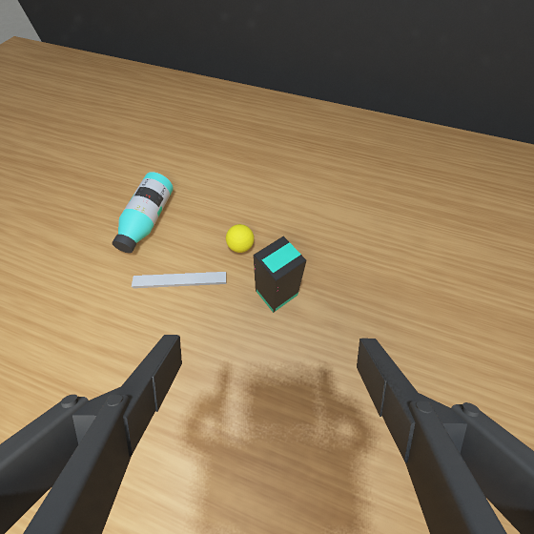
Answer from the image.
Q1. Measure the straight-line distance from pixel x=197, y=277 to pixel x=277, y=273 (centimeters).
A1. 15.2 cm

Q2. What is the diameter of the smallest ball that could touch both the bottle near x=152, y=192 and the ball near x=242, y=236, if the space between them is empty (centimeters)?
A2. 11.8 cm

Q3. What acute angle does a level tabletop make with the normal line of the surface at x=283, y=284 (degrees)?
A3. 0 deg

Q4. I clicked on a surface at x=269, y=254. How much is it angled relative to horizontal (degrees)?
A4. 0 deg

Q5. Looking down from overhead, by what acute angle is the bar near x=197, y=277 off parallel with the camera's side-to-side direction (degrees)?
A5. 3 deg

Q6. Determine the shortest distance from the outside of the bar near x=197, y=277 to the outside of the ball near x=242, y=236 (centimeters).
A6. 3.3 cm

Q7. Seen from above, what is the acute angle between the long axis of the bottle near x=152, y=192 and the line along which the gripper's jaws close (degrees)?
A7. 78 deg

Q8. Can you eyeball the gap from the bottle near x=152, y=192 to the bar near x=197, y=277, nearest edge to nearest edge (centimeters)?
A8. 3.7 cm

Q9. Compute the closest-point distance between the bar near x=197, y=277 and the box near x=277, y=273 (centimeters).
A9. 4.4 cm

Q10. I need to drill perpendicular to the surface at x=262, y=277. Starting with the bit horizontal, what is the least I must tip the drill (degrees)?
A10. 0 deg

